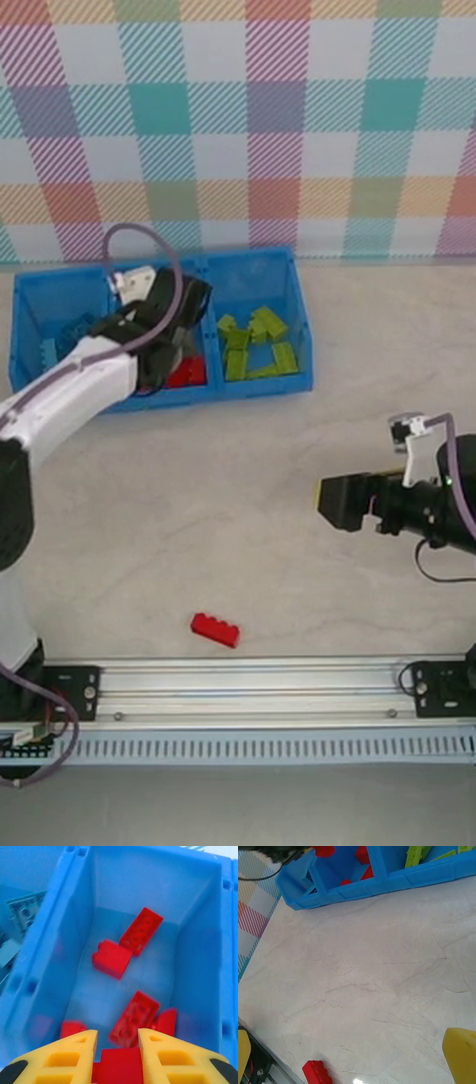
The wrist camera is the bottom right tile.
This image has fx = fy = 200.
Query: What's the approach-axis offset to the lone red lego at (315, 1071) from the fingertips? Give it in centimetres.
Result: Still 13.9 centimetres.
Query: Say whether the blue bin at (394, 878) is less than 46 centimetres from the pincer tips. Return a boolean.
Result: True
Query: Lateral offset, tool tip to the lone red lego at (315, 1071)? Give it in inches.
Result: 1.8 inches left, more or less.
